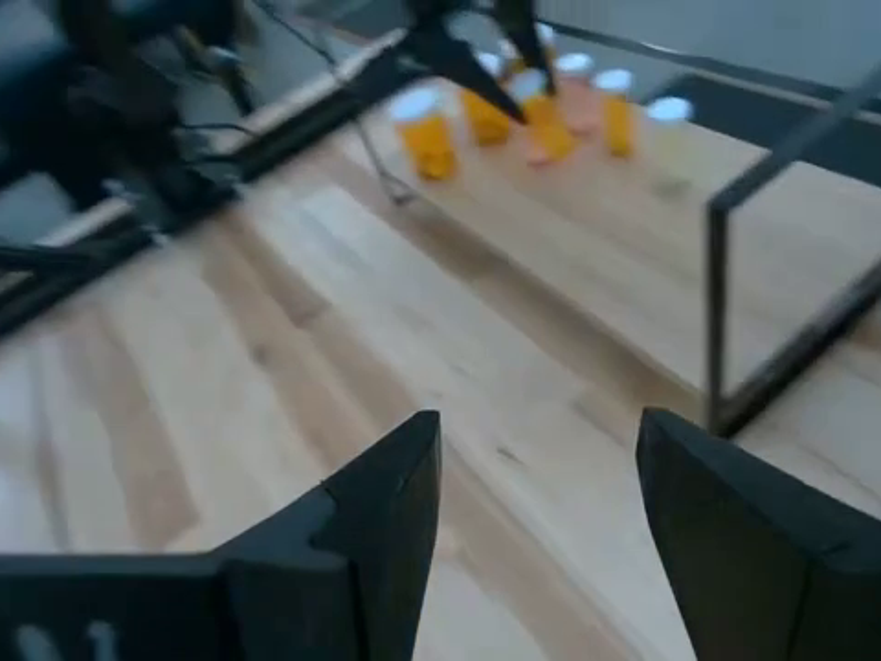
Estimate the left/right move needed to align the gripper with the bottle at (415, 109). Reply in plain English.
Around 7.2 cm to the left.
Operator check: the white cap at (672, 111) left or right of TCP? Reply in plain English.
Should be right.
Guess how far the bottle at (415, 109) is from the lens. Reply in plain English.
It's 49.9 cm away.
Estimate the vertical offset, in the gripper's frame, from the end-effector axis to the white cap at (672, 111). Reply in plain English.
You'd move 5.5 cm up.
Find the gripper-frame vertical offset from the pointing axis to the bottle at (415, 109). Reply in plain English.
A correction of 5.6 cm up.
